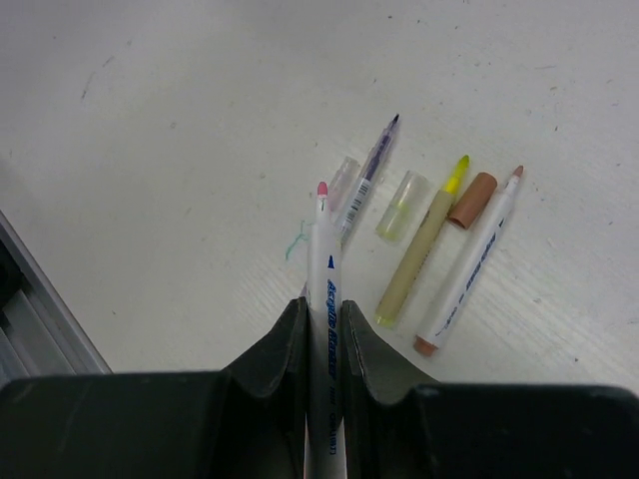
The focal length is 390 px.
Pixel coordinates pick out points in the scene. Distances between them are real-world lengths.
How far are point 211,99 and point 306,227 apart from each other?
0.121 m

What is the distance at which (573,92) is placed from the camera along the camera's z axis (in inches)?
8.35

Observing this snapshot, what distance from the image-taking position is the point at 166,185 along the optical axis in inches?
10.76

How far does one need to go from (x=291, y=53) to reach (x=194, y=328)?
7.62 inches

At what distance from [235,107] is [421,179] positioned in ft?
0.457

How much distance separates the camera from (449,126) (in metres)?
0.227

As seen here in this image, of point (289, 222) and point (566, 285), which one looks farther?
point (289, 222)

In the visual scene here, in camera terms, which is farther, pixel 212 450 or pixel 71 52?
pixel 71 52

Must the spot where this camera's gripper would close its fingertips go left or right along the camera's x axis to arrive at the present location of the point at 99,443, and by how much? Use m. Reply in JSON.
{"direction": "left", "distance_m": 0.017}

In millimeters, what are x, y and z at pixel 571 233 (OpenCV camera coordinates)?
(125, -7, 199)

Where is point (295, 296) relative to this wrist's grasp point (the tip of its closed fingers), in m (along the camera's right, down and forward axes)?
(-0.018, 0.012, 0.083)

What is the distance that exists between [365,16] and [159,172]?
0.176 m

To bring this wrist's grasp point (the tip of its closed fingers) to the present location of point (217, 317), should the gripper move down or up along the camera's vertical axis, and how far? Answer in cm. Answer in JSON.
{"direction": "down", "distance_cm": 2.7}

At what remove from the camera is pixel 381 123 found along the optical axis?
0.239 meters

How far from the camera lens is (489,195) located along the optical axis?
20.9 centimetres

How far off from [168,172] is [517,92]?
0.229 m

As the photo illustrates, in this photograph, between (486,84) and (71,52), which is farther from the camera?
(71,52)

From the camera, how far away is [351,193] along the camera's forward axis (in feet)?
0.751

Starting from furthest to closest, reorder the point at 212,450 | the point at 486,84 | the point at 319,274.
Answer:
the point at 486,84, the point at 319,274, the point at 212,450

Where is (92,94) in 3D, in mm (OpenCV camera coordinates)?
(-188, -121, 310)

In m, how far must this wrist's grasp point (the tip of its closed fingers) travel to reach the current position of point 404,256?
0.078

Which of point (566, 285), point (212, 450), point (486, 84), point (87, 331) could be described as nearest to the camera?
point (212, 450)

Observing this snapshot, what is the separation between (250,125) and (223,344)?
144mm

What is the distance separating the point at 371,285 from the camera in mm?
222

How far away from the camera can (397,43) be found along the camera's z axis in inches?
9.68

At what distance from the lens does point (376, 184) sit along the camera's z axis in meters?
0.232

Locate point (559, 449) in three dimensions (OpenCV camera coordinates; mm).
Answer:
(18, 16, 30)
